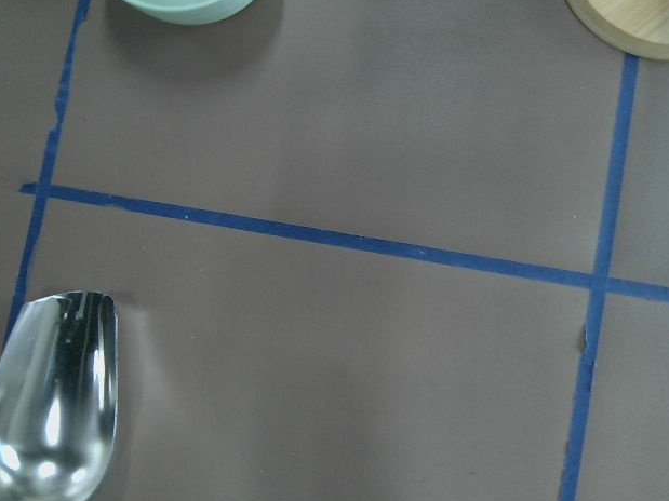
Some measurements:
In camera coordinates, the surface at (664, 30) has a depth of 32.7 centimetres.
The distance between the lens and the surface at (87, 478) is 33.5 centimetres.
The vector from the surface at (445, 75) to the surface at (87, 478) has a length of 37.0 centimetres.
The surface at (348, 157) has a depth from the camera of 35.5 centimetres.
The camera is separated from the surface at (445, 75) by 35.2 centimetres.
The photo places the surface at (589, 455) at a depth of 32.6 centimetres.
